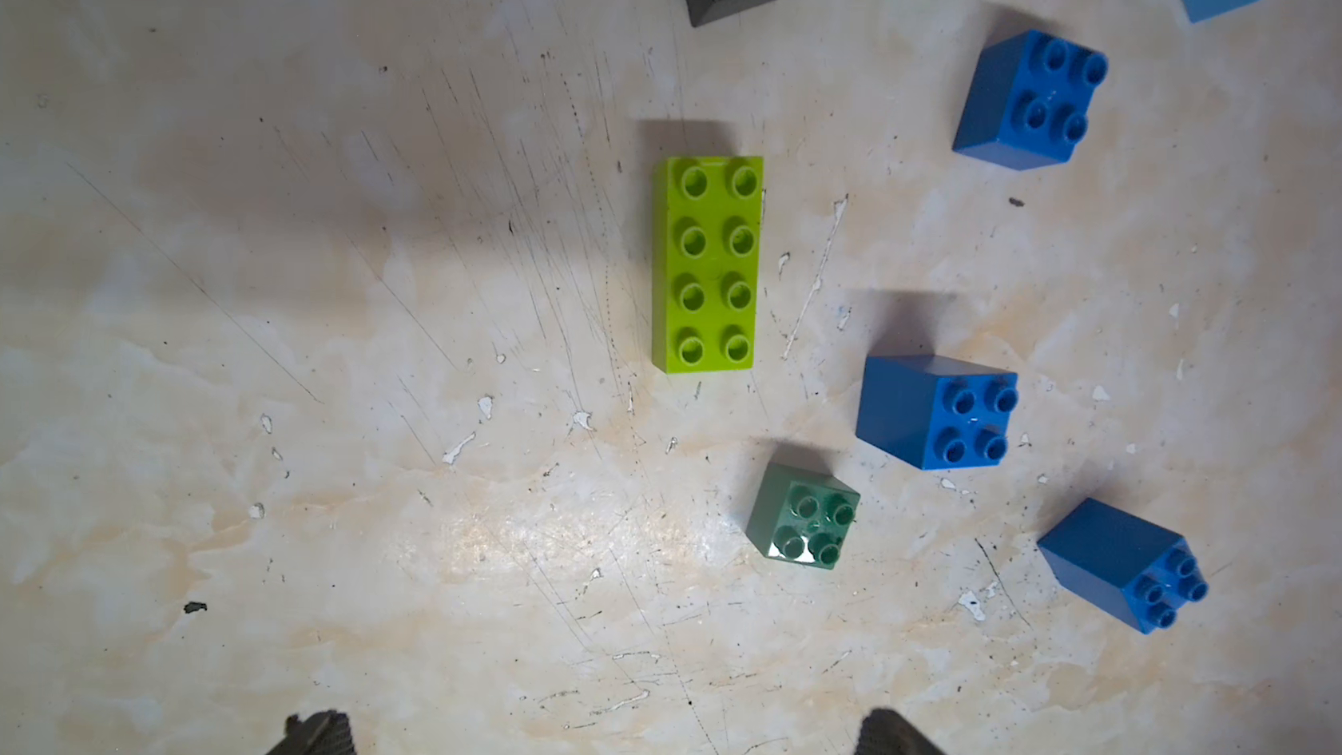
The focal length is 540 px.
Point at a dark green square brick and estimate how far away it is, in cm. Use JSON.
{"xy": [807, 506], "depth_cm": 20.6}
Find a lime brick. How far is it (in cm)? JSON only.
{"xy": [705, 189], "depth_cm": 16.4}
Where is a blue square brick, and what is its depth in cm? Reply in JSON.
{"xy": [935, 409], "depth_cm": 18.2}
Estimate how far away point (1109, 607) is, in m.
0.238
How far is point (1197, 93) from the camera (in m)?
0.207
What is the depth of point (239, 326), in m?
0.174
